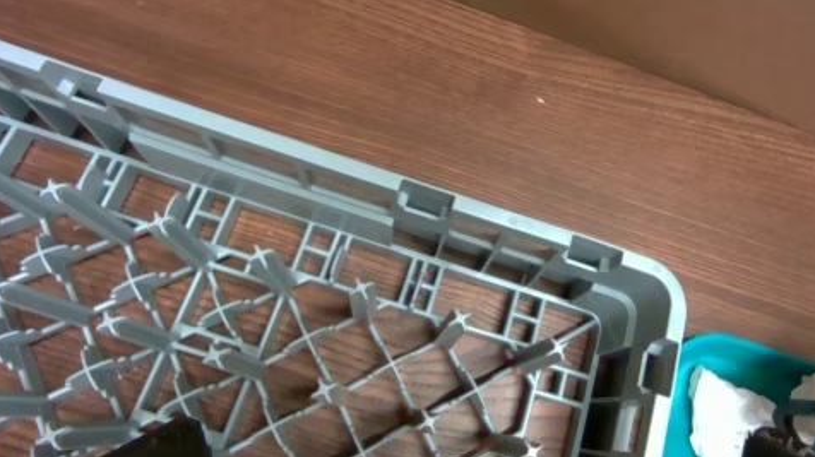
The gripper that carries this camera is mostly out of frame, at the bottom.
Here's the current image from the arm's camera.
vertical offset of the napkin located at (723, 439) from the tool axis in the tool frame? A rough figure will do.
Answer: You'd move 20 cm down.
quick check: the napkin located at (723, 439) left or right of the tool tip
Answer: Right.
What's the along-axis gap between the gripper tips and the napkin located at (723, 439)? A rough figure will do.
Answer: Close to 21 cm.
